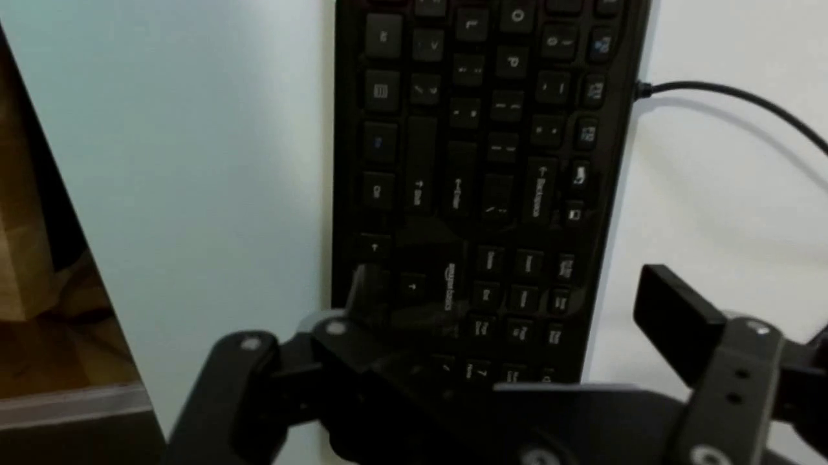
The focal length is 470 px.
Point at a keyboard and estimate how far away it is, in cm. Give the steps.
Location: (487, 84)
Opposite edges: (333, 189), (614, 193)
Size in the image = sqrt((614 - 333)^2 + (193 - 189)^2) = 281 px
Real size: about 13.4 cm
Depth = focal length * real size / size in the image = 470 * 13.4 / 281 = 22.4 cm
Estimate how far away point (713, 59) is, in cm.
21.2
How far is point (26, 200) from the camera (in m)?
0.282
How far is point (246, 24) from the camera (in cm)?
22.9
